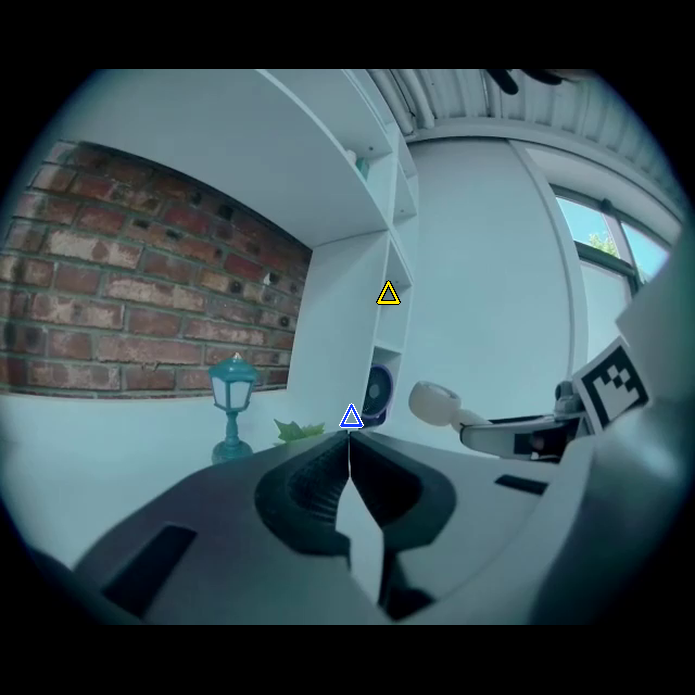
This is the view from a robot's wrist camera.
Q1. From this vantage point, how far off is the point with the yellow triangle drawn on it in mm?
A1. Around 584 mm.

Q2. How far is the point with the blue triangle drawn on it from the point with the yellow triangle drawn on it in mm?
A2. Around 457 mm.

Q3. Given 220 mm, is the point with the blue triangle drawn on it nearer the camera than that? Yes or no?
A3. No.

